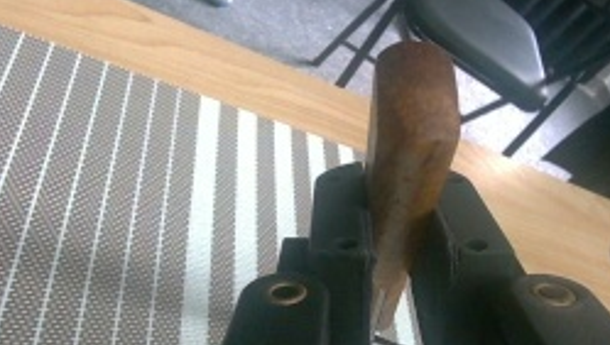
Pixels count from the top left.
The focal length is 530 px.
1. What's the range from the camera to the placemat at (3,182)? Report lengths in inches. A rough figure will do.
9in
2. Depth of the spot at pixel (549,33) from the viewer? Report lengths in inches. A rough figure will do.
78in
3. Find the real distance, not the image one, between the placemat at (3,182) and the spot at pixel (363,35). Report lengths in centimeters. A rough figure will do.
156cm
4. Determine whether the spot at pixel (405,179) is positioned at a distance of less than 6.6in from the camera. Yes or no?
Yes
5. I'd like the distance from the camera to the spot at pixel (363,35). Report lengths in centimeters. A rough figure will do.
169cm
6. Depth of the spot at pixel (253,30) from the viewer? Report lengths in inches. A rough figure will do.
58in
